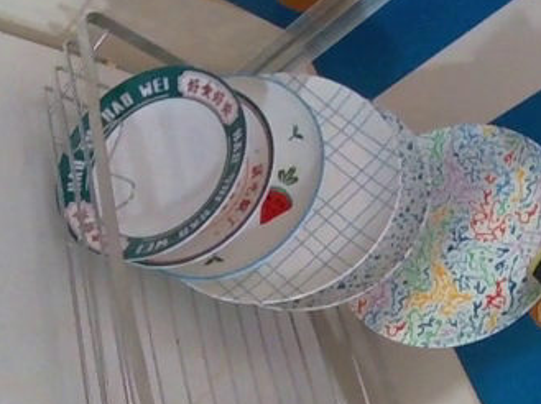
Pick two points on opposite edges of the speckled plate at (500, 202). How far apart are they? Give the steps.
Physical span: about 21.4 cm
Edges: (425, 346), (521, 136)
Span in the image = sqrt((521 - 425)^2 + (346 - 136)^2) = 231 px
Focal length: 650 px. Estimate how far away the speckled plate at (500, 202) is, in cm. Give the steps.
Depth = focal length * physical span / span in the image = 650 * 21.4 / 231 = 60.2 cm
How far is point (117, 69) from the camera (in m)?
0.728
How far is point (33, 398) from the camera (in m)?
0.463
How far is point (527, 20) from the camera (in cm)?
74.7
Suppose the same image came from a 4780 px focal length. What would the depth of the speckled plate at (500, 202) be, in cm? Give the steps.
Depth = focal length * physical span / span in the image = 4780 * 21.4 / 231 = 442.8 cm
